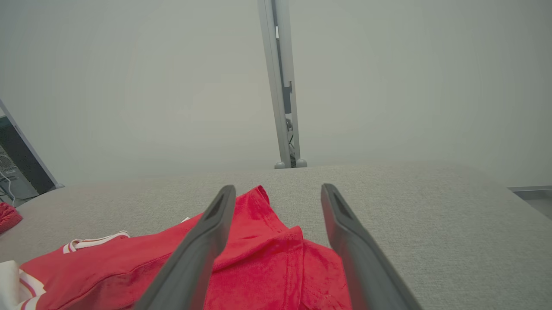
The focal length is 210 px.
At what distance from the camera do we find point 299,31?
1.821ft

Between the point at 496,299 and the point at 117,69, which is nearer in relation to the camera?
the point at 496,299

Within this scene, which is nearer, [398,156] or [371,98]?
[371,98]

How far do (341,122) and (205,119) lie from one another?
43.7 cm

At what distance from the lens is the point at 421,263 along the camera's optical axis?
0.725ft

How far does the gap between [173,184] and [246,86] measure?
1.180ft

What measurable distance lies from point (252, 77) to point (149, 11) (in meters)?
0.317

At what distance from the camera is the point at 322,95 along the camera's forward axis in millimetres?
631

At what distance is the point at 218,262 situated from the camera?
202 mm

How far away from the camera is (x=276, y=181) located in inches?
15.82

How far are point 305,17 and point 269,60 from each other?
0.137 m

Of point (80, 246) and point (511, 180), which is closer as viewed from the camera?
point (80, 246)

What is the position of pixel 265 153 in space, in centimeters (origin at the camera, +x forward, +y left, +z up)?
(73.7, 3.5, 6.9)

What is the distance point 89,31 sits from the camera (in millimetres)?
579

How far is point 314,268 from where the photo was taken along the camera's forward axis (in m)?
0.208

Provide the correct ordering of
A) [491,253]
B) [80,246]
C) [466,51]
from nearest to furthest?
[491,253], [80,246], [466,51]

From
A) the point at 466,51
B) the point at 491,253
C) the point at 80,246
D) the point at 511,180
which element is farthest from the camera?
the point at 511,180

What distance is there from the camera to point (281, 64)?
60.9 centimetres

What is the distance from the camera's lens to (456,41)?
52.3 cm

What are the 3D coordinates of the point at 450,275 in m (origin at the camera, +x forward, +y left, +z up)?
(0.206, -0.175, -0.103)

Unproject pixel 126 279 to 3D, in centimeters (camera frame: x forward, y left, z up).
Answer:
(19.8, 14.3, -10.2)

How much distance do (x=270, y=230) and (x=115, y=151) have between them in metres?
0.784

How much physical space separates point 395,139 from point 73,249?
0.796m
